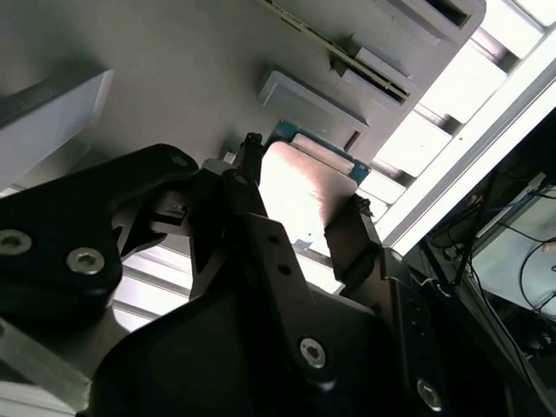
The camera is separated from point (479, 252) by 118.0cm.
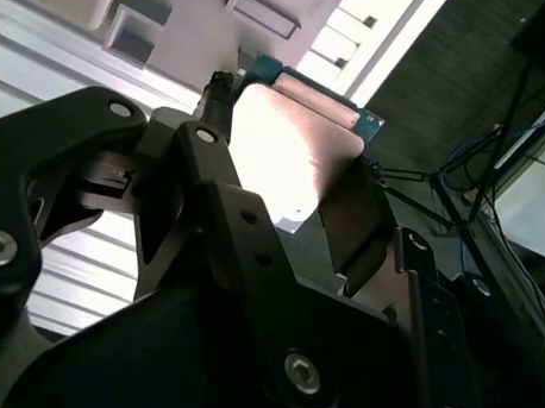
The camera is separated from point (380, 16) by 36.6cm.
